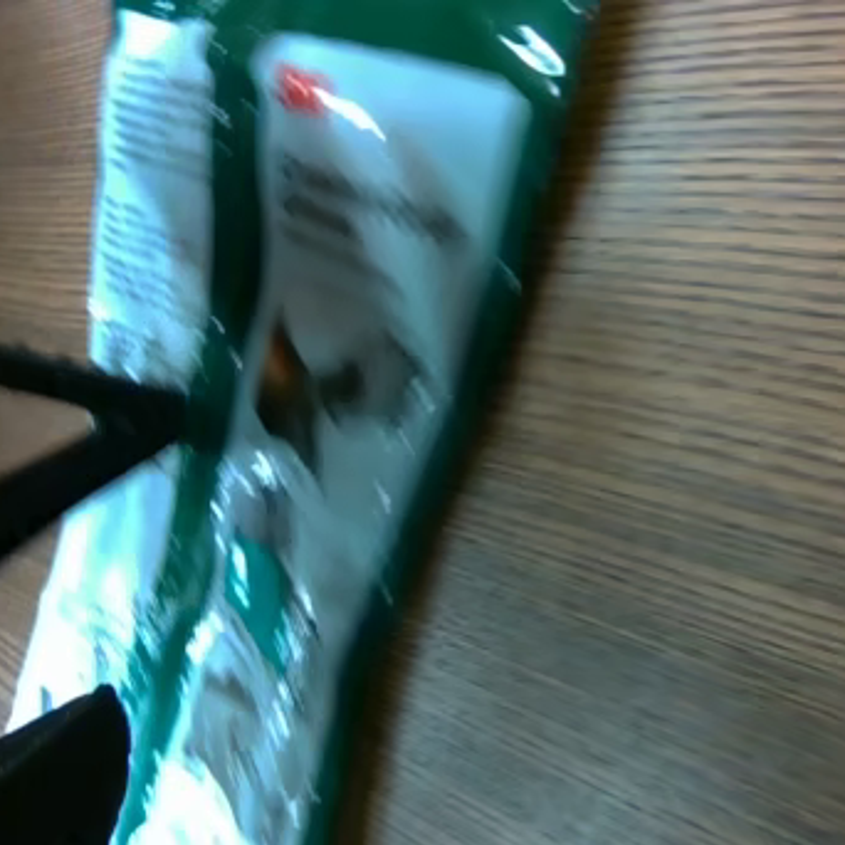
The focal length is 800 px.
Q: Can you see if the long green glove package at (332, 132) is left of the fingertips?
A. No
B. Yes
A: B.
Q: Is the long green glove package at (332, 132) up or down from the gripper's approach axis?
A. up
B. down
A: A.
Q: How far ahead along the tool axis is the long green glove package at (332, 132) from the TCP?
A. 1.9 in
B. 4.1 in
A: B.
